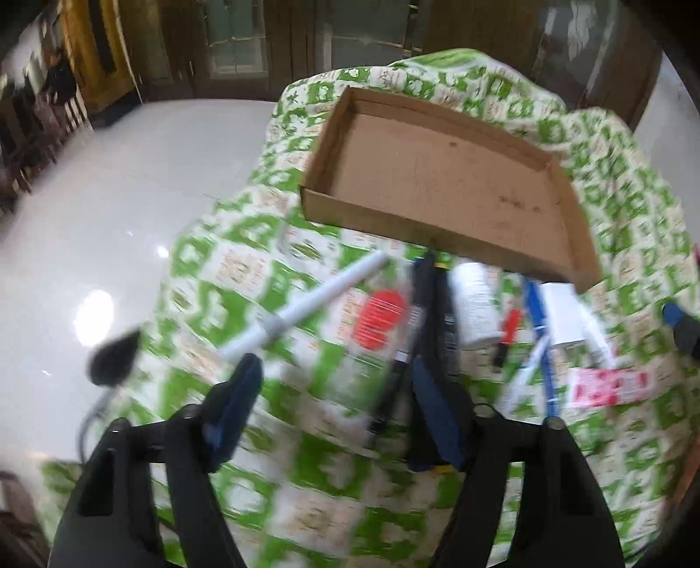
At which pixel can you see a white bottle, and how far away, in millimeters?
[475, 306], 166 millimeters

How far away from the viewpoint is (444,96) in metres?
0.281

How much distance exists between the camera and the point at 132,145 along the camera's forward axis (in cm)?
105.7

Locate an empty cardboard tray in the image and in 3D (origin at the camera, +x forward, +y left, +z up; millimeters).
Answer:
[438,188], at (230, -94, 94)

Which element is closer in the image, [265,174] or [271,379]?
[271,379]

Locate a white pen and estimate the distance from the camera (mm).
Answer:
[306, 306], 163 mm

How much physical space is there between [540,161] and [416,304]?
0.984 feet

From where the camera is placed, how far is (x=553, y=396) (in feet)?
0.493

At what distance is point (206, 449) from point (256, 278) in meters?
0.123

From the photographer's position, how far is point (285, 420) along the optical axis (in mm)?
135

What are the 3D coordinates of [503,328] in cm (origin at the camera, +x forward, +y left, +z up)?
(17.0, -12.2, -3.0)

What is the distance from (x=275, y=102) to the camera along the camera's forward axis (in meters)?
1.206

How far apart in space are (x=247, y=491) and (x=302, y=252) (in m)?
0.158

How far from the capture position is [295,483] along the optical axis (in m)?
0.118

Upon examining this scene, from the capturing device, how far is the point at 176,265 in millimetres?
177

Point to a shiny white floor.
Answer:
(88, 218)

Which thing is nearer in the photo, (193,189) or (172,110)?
(193,189)

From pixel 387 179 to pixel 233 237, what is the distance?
14.2 centimetres

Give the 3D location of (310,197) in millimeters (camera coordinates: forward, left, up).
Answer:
(167, 18, 59)

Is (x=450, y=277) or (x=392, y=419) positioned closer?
(x=392, y=419)

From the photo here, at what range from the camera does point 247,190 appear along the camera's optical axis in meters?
0.236
